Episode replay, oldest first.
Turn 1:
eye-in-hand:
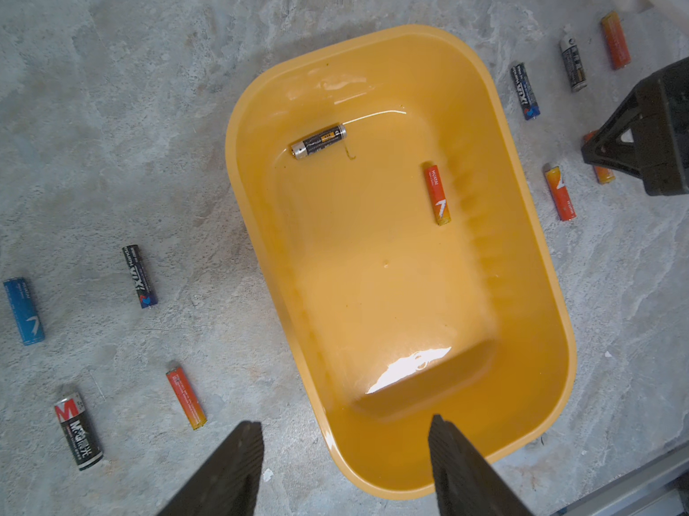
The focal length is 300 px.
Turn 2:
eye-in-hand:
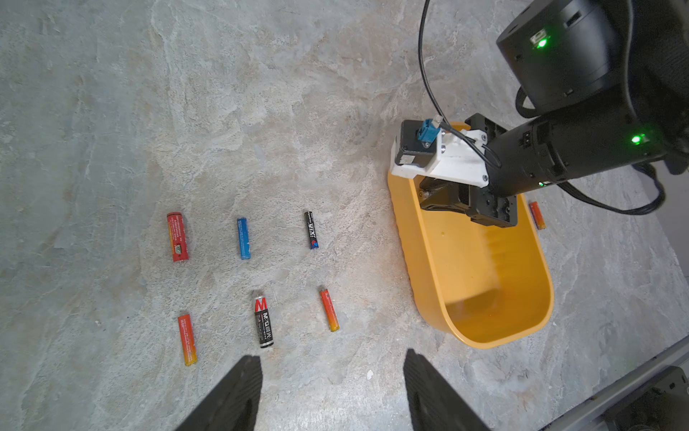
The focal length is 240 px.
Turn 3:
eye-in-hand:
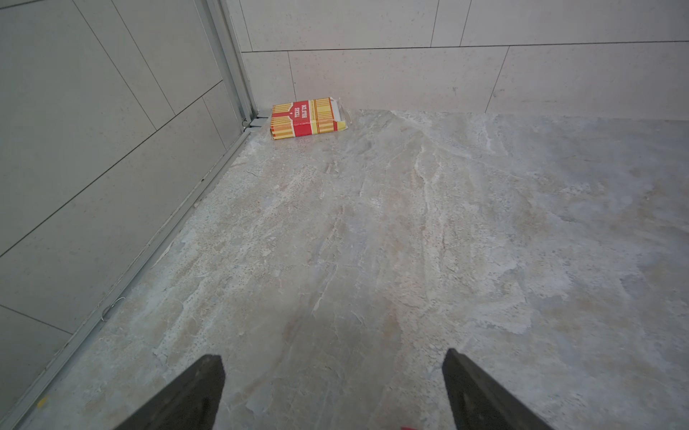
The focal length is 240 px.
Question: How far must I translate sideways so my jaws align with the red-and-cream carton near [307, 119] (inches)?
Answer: left 1.6 inches

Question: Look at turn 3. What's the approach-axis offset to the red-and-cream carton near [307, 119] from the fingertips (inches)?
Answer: 11.7 inches

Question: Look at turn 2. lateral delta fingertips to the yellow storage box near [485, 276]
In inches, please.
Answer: right 8.2 inches

